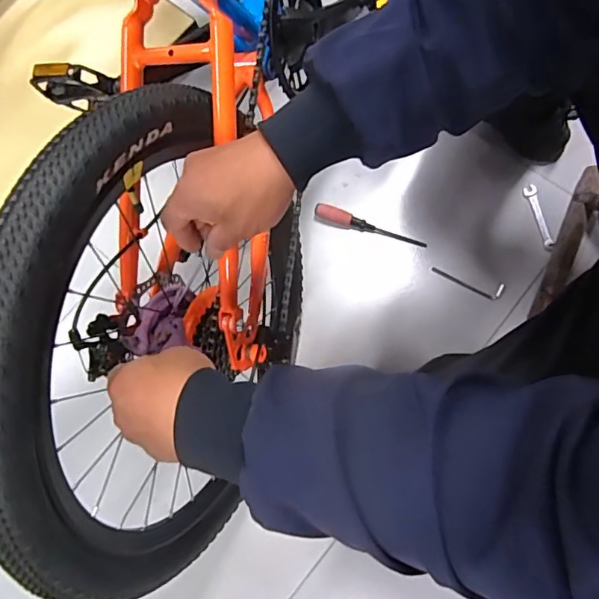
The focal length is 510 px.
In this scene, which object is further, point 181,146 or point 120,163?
point 181,146

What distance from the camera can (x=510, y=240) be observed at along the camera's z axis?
0.870 m

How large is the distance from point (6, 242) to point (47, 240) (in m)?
0.026

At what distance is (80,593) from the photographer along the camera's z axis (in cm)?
44.6

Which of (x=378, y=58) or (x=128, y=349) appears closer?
(x=378, y=58)

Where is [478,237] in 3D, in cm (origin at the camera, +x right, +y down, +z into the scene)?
(30.8, -10.6, 87.6)

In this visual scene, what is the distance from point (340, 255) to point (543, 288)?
335mm

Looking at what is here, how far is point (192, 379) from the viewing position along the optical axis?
357 mm

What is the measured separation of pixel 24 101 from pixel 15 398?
78.6cm

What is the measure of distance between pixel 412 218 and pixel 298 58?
0.364m

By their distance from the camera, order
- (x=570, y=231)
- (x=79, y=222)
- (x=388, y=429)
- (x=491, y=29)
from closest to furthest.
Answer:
1. (x=388, y=429)
2. (x=491, y=29)
3. (x=79, y=222)
4. (x=570, y=231)

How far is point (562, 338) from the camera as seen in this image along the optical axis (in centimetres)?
38.9

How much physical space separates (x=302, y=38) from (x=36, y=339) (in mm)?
462

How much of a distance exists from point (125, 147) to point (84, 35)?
2.281 feet

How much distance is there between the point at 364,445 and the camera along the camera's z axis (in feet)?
0.989

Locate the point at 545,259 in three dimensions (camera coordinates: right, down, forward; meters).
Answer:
(0.413, -0.067, 0.853)

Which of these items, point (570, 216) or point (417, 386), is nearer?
point (417, 386)

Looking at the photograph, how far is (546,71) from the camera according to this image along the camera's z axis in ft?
1.201

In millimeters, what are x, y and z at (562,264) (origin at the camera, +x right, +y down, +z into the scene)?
(428, -57, 828)

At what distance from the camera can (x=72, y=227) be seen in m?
0.399

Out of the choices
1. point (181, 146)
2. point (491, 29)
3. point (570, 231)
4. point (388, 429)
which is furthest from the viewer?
point (570, 231)

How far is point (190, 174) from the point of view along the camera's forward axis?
416mm

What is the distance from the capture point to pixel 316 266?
88.0 cm
